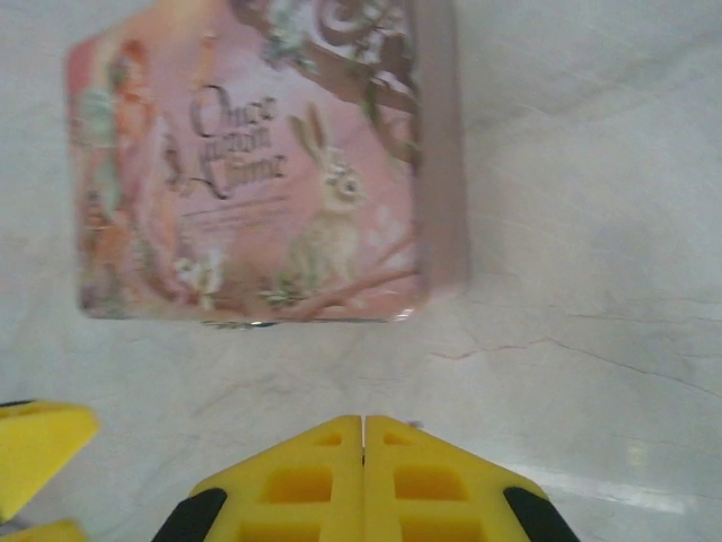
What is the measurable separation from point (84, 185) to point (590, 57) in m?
0.304

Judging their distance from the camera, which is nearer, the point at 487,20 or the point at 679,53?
the point at 679,53

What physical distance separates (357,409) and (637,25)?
0.259 metres

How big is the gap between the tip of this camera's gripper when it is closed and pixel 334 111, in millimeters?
143

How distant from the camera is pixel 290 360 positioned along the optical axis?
1.043ft

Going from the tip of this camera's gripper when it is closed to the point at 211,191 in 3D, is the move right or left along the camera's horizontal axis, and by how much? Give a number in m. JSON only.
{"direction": "left", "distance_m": 0.077}

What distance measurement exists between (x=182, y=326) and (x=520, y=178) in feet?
0.948

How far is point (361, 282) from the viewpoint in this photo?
18.8 cm

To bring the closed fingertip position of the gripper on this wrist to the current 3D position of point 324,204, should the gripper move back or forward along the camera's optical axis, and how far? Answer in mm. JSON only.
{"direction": "forward", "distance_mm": 103}

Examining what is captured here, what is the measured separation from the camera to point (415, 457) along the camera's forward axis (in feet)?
0.238

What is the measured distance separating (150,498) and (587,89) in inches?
18.42

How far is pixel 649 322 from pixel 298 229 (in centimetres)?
17.1

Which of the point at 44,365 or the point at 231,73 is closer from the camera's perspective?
the point at 231,73

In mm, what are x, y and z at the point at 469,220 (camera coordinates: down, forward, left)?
(-29, 249, -64)

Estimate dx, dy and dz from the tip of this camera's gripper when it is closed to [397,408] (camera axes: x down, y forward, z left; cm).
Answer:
(5.0, 18.4, -2.5)

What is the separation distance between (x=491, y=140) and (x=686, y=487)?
19.3 cm

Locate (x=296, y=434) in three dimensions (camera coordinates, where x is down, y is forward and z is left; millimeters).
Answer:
(116, 319, 43)

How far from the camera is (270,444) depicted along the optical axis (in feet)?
1.088

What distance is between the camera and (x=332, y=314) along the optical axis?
0.642 feet

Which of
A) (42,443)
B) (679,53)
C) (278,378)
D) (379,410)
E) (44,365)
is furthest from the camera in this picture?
(44,365)

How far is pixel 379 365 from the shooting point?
0.282 metres

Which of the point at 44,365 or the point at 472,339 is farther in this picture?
the point at 44,365

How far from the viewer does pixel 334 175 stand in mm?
192

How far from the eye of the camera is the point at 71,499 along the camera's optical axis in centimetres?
47.9

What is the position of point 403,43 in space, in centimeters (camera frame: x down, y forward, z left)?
(-9.0, 17.4, -1.9)

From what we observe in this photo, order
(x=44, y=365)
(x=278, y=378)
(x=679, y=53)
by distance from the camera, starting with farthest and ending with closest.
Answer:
(x=44, y=365) > (x=278, y=378) > (x=679, y=53)

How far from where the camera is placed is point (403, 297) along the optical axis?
0.178 m
